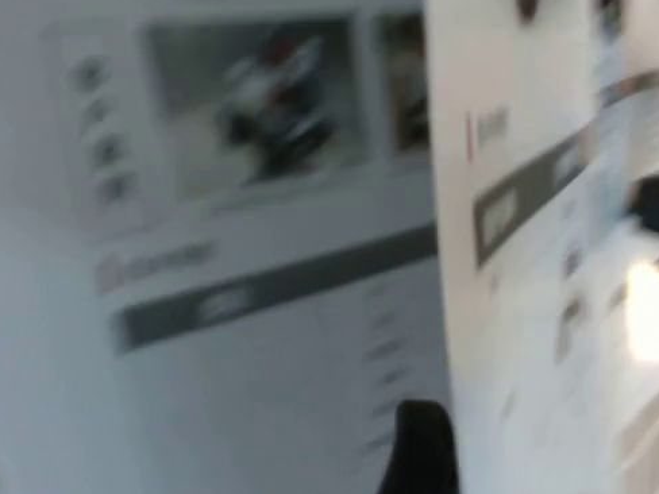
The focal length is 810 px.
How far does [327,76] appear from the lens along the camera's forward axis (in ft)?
0.712

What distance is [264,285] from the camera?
0.658 ft

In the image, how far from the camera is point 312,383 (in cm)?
21.5

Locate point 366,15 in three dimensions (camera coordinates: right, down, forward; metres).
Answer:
(0.010, -0.065, 0.230)

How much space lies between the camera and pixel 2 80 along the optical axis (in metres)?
0.148

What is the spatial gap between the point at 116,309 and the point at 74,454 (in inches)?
1.15

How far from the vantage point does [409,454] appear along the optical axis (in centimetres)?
9.5

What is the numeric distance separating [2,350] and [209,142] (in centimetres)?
6.6

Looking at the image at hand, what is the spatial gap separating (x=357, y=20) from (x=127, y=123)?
8.5 cm

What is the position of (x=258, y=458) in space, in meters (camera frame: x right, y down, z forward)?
(-0.017, 0.052, 0.200)

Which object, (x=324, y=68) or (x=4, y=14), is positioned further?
(x=324, y=68)

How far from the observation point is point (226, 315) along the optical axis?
0.627 feet

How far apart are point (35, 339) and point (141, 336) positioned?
2.4cm

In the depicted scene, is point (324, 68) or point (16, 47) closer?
point (16, 47)

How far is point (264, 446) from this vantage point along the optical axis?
20.1cm

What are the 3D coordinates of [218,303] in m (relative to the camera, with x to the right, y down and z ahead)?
(-0.026, 0.013, 0.189)

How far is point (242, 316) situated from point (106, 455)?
0.046m

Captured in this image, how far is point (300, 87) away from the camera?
209 mm

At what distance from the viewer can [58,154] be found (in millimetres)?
157
